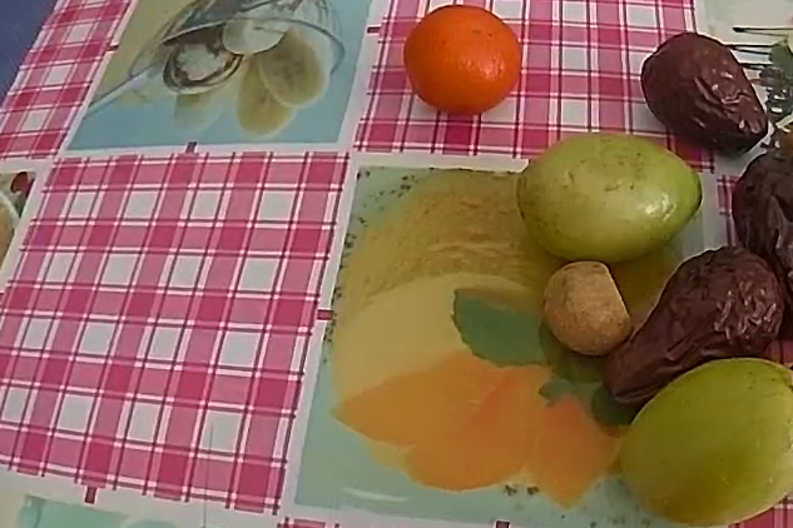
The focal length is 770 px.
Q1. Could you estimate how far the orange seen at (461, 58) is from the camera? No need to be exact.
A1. 9 inches

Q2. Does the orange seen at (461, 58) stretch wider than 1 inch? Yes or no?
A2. yes

